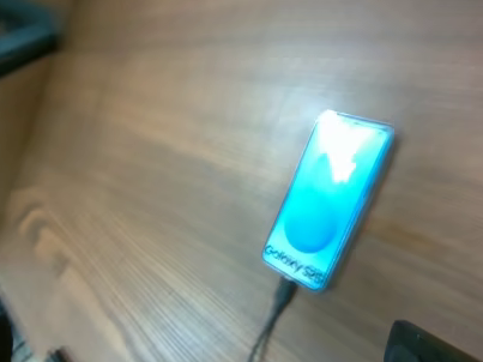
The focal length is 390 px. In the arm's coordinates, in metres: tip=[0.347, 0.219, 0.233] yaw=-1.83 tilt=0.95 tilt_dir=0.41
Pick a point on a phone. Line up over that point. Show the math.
Phone: at (344, 158)
Where the gripper would land: (428, 314)
Error right in the image: about -0.046 m
Error up in the image: about 0.126 m
Image right, in the arm's axes = (cos(yaw), sin(yaw)) = (cos(-1.83), sin(-1.83)) = (-0.256, -0.967)
Image up, in the arm's axes = (-sin(yaw), cos(yaw)) = (0.967, -0.256)
Move = error right * image right + error up * image up = -0.046 * (-0.256, -0.967) + 0.126 * (0.967, -0.256) = (0.134, 0.012) m
Target = tip + move = (0.347, 0.219) + (0.134, 0.012) = (0.481, 0.231) m
Distance to move = sqrt(0.134^2 + 0.012^2) = 0.135 m
Already lined up (within 0.02 m)? 0.135 >= 0.02, so no
